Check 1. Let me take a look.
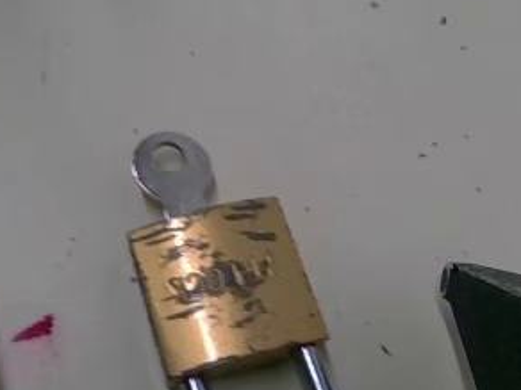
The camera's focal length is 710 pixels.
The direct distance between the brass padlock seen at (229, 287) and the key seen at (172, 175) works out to 2 cm.
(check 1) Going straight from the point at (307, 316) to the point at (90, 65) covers 6 cm.
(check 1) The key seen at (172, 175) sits 11 cm from the camera.
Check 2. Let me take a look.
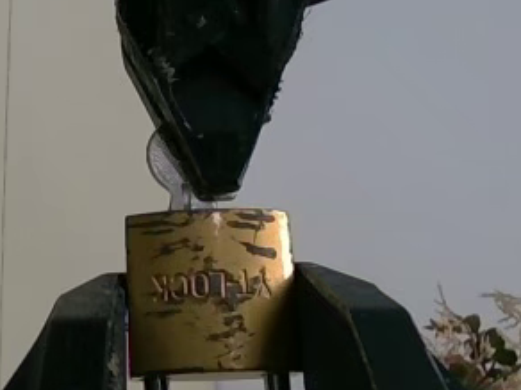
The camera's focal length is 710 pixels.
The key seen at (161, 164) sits 11 cm from the camera.
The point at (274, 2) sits 10 cm from the camera.
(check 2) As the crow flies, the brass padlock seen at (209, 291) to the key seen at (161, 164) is 2 cm.
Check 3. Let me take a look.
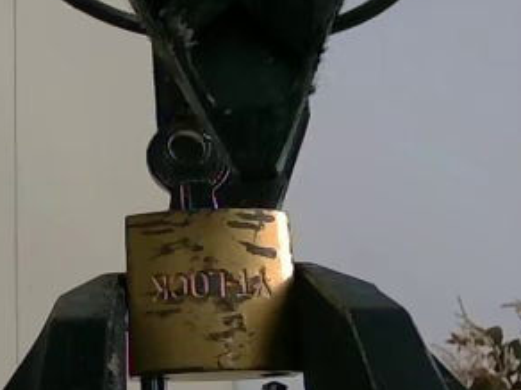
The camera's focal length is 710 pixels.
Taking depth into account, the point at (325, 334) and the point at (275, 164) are 2 cm apart.
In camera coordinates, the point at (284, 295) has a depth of 10 cm.
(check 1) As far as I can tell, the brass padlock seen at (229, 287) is 10 cm from the camera.
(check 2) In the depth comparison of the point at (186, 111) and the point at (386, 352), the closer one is the point at (386, 352).
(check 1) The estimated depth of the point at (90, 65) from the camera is 12 cm.
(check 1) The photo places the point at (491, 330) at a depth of 9 cm.
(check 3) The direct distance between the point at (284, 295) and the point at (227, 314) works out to 1 cm.
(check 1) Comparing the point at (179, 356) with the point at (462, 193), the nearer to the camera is the point at (179, 356).
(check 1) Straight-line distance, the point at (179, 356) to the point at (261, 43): 6 cm.
